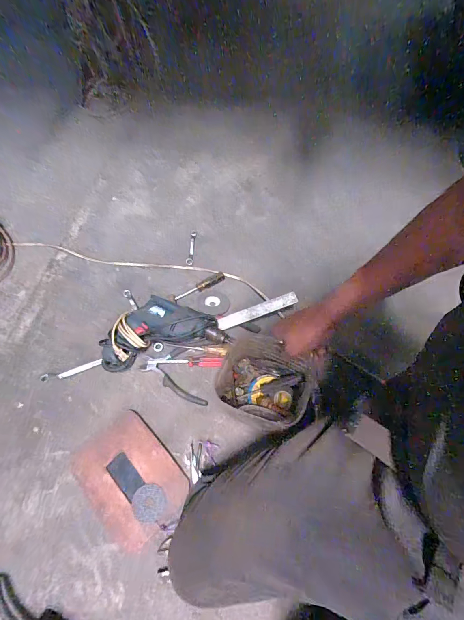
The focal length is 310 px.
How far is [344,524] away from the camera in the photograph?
346mm

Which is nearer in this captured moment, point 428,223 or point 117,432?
point 428,223

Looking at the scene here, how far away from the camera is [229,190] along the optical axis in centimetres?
92.0

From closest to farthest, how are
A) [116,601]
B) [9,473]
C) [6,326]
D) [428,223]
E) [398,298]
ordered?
1. [428,223]
2. [398,298]
3. [116,601]
4. [9,473]
5. [6,326]

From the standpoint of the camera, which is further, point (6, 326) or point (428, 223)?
point (6, 326)

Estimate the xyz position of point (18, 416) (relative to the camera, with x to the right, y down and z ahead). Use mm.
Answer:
(-452, 225, 662)

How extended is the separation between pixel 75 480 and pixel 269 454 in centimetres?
41.5

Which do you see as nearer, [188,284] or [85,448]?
[85,448]

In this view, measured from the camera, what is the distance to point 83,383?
27.06 inches

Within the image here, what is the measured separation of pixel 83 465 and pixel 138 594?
0.786 feet

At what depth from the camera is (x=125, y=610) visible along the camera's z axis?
51.9 centimetres

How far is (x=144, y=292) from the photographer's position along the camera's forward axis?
0.78 meters

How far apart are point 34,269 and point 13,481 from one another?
0.51m

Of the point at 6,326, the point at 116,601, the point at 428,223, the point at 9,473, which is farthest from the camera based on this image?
the point at 6,326

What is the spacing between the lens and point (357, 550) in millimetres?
328

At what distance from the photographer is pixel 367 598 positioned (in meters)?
0.31

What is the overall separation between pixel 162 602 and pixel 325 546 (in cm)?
36.1

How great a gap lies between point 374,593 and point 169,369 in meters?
0.50

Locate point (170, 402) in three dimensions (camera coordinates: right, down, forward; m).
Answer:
(-0.133, 0.197, 0.671)

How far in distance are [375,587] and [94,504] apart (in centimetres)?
49.5

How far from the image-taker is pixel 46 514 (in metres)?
0.58

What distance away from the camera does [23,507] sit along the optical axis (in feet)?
1.92

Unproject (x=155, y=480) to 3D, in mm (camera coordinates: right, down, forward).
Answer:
(-148, 329, 604)
